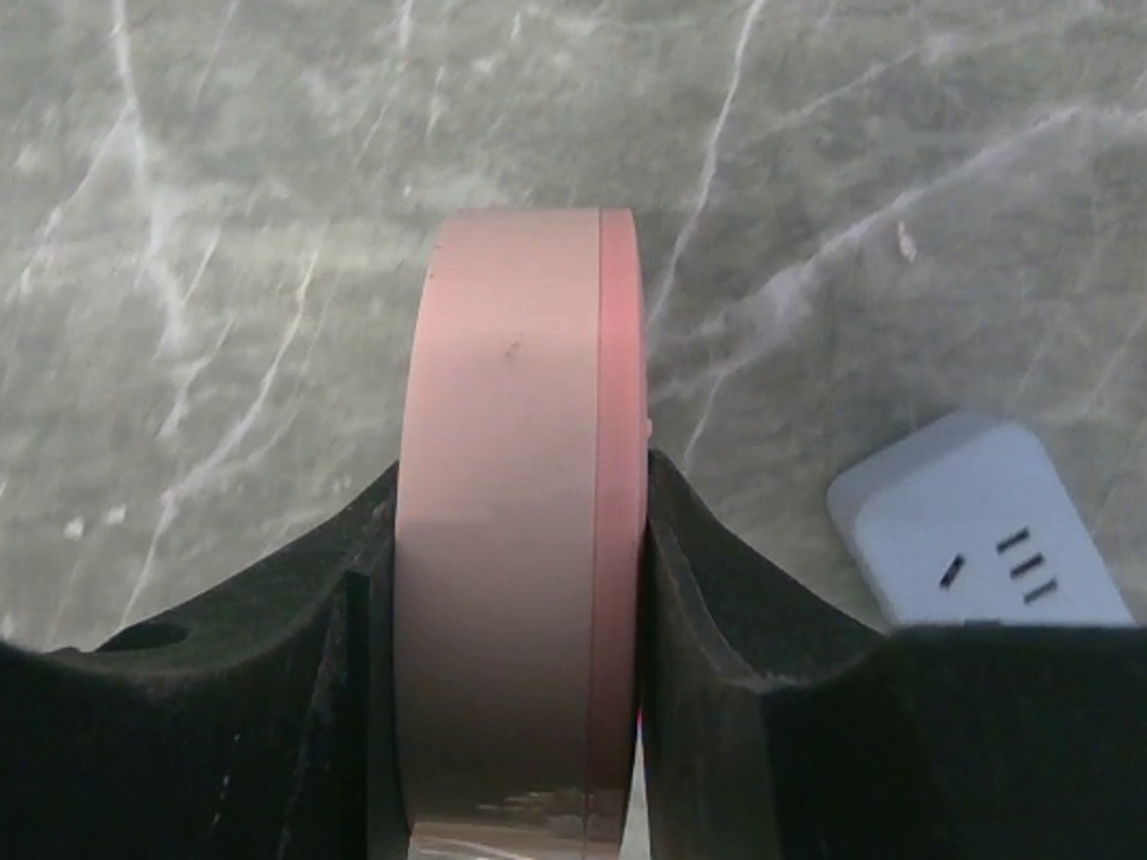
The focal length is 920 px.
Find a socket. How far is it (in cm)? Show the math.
Pixel: (952, 510)
Opposite edges: (881, 601), (1071, 502)
Size in pixels = √((1071 − 881)² + (601 − 502)²) = 214 px
Physical size ≈ 4.5 cm
Distance = focal length × physical size / size in pixels = 920 × 4.5 / 214 = 19.3 cm
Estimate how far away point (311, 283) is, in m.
0.213
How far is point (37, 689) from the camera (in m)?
0.042
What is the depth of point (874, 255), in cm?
21.4
